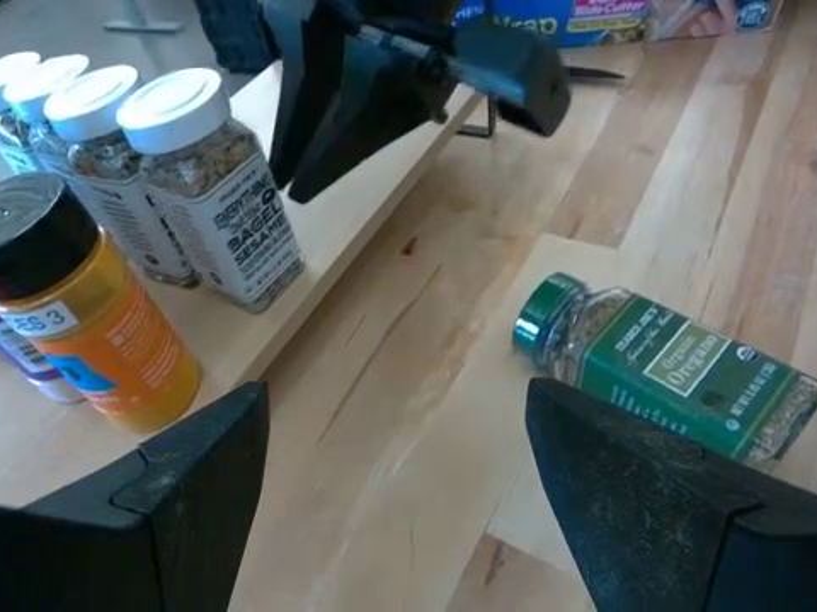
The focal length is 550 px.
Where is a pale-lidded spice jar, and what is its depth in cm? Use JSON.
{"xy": [205, 164], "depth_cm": 22.4}
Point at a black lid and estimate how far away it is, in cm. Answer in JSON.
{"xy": [19, 232], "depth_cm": 17.0}
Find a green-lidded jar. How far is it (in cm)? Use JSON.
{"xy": [608, 340], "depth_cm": 22.4}
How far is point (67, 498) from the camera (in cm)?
6.1
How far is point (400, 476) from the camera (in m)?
0.252
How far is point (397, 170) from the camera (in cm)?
33.4
